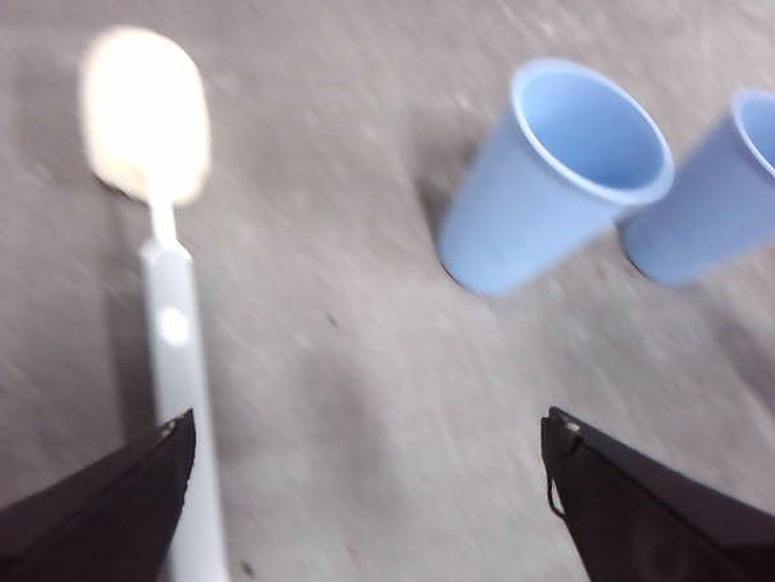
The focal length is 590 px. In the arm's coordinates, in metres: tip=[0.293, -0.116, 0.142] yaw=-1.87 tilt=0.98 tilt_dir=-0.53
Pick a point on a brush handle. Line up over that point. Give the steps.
Brush handle: at (179, 377)
Where the gripper would land: (265, 549)
Error right in the picture ≈ -0.045 m
Error up in the picture ≈ 0.060 m
Picture right, in the arm's axes = (cos(yaw), sin(yaw)) = (cos(-1.87), sin(-1.87)) = (-0.295, -0.956)
Picture up, in the arm's axes = (-sin(yaw), cos(yaw)) = (0.956, -0.295)
Move = error right × picture right + error up × picture up = -0.045 × (-0.295, -0.956) + 0.060 × (0.956, -0.295) = (0.071, 0.025) m
Goal = tip + move = (0.293, -0.116) + (0.071, 0.025) = (0.364, -0.091) m
Length of the move = √(0.071² + 0.025²) = 0.075 m
Lined up before moving (within 0.02 m)? 0.075 ≥ 0.02, so no
